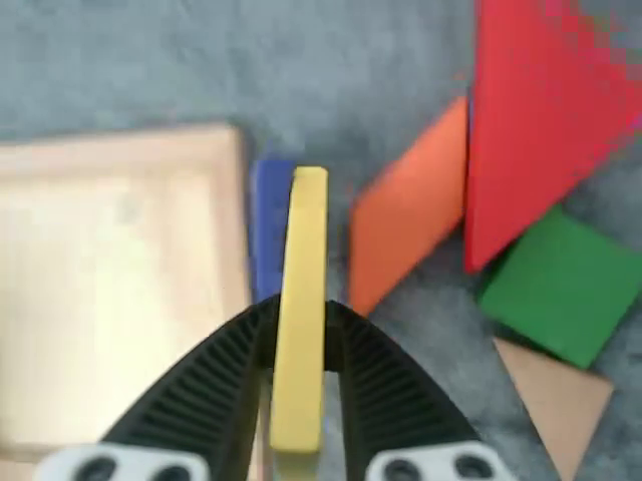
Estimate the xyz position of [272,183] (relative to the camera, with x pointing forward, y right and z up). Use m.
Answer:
(0.132, -0.013, 0.015)

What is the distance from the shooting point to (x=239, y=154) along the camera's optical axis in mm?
157

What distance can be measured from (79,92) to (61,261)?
64 mm

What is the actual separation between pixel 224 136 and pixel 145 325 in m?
0.074

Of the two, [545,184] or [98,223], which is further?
[98,223]

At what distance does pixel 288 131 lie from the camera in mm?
155

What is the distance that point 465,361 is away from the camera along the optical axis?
0.484ft

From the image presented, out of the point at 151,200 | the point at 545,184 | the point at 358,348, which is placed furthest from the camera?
the point at 151,200

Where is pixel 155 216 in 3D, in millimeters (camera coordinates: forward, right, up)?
(163, -57, 7)

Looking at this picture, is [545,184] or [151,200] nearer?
[545,184]

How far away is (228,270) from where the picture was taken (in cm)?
15.9

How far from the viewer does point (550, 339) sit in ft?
0.453

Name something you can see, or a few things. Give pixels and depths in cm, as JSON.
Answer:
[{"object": "large red triangle", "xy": [532, 120], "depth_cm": 13.2}, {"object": "orange parallelogram", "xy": [406, 220], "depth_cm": 14.1}, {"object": "green square", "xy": [563, 286], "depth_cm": 13.7}, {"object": "small tan triangle", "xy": [557, 396], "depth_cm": 13.8}]

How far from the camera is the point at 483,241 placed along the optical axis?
13.3 cm

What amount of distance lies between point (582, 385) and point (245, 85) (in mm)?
144

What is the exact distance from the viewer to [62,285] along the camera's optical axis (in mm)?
173

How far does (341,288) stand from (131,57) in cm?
11.3

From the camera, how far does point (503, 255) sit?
0.143m
